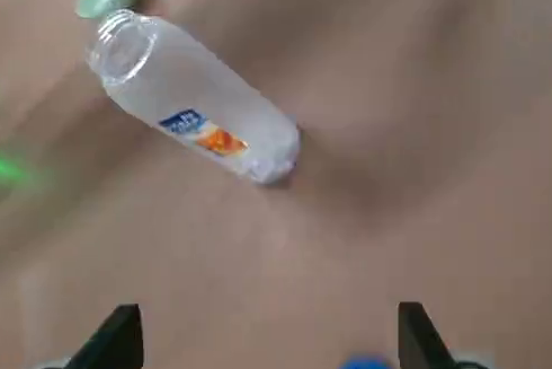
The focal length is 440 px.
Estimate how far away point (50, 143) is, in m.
0.78
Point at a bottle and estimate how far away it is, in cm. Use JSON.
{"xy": [157, 71], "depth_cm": 35.2}
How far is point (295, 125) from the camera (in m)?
0.52
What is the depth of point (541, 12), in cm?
42.5
